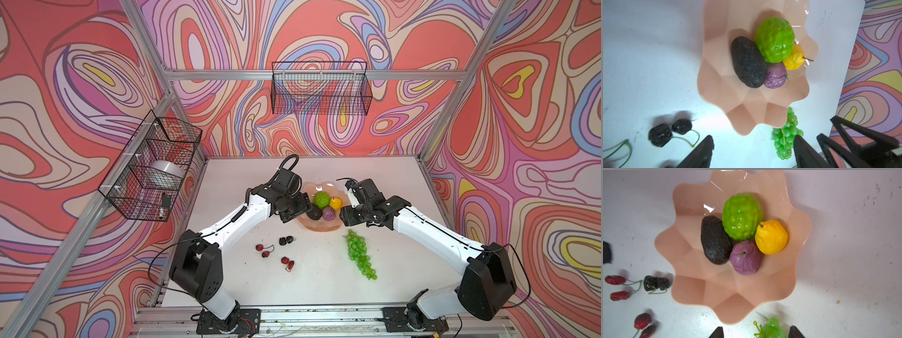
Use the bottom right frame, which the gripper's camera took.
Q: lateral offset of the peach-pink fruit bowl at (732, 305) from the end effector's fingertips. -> 3.8 cm to the left to line up with the peach-pink fruit bowl at (732, 305).
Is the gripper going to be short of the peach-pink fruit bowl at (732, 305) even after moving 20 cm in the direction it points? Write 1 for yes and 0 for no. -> 0
